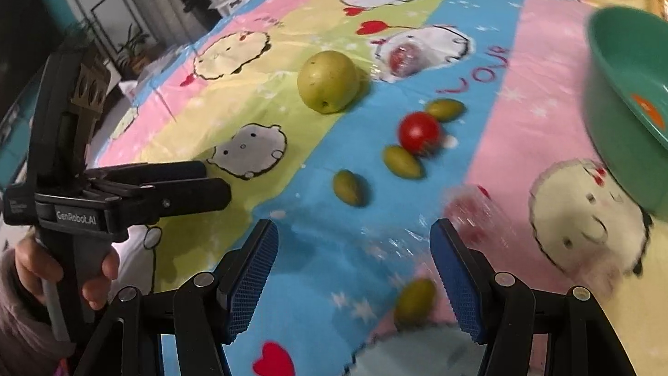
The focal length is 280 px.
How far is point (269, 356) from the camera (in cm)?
12.9
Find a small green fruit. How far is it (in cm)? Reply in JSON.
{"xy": [415, 297], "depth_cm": 13.0}
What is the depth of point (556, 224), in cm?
14.2
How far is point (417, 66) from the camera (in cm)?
26.1
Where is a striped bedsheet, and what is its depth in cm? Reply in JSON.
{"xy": [476, 82], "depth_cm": 24.1}
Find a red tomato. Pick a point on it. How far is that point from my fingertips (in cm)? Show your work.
Where the fingertips would meet: pixel (357, 227), depth ≈ 12.9 cm
Red tomato: pixel (419, 132), depth ≈ 19.3 cm
Ahead = object depth − fingertip depth = 19.3 − 12.9 = 6.4 cm
Right of the fingertips ≈ 4.4 cm
Down from the fingertips ≈ -4.9 cm
Total distance = √(ahead² + right² + down²) = √(6.4² + 4.4² + (-4.9)²) = 9.2 cm
